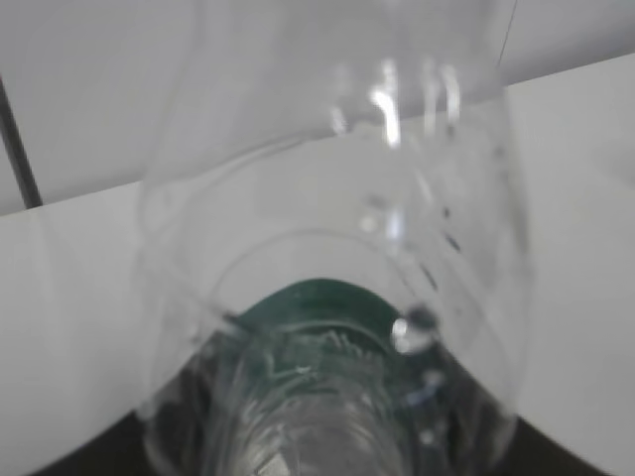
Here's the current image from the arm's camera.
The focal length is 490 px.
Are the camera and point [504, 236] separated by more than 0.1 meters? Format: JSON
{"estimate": true}

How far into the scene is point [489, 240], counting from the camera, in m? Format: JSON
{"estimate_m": 0.278}

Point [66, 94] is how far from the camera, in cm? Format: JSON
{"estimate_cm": 25.9}

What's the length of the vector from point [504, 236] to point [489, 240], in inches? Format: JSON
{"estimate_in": 0.4}

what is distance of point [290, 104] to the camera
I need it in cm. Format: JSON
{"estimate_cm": 34.7}

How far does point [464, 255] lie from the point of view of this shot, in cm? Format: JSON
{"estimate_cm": 26.6}

